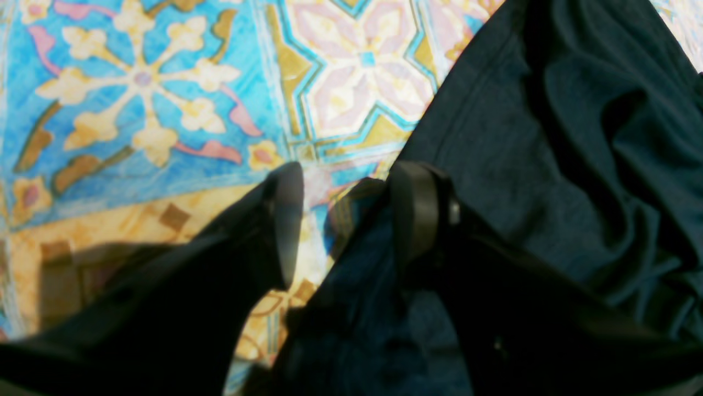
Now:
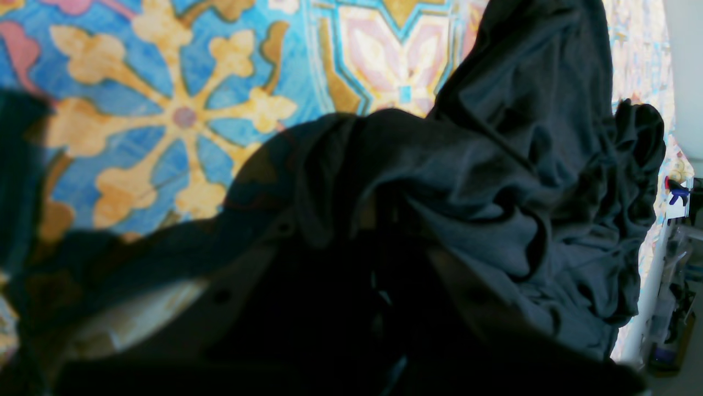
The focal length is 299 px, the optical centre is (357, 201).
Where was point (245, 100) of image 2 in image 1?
[192, 67]
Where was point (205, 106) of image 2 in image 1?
[159, 71]
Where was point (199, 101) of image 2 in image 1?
[154, 68]
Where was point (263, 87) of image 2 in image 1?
[210, 58]
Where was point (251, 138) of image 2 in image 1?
[197, 95]
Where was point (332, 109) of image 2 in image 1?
[276, 74]
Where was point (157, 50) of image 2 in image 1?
[127, 36]
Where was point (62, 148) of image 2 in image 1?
[57, 99]
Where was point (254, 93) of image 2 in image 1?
[200, 63]
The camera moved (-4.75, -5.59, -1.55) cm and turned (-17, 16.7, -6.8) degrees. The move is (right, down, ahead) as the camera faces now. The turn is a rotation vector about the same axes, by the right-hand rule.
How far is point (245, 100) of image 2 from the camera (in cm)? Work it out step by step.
Match in image 1: (192, 67)
Lens distortion: small
Without the rotation = (192, 67) rotated by (17, -16.7, 6.8) degrees = (15, -166)
Disparity in y = -166 - 100 = -266 px
Pixels from centre = -166 - 201 = -367 px
Depth = (focal length · move down - pixels from centre · move ahead) / disparity = (299 · (-5.59) - (-367) · (-1.55)) / (-266) = (-1671.41 - 568.85) / (-266) = -2240.26 / (-266) = 8.4 cm
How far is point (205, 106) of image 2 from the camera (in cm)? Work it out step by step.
Match in image 1: (159, 71)
Lens distortion: small
Without the rotation = (159, 71) rotated by (17, -16.7, 6.8) degrees = (-56, -181)
Disparity in y = -181 - 106 = -287 px
Pixels from centre = -181 - 201 = -382 px
Depth = (focal length · move down - pixels from centre · move ahead) / disparity = (299 · (-5.59) - (-382) · (-1.55)) / (-287) = (-1671.41 - 592.1) / (-287) = -2263.51 / (-287) = 7.9 cm
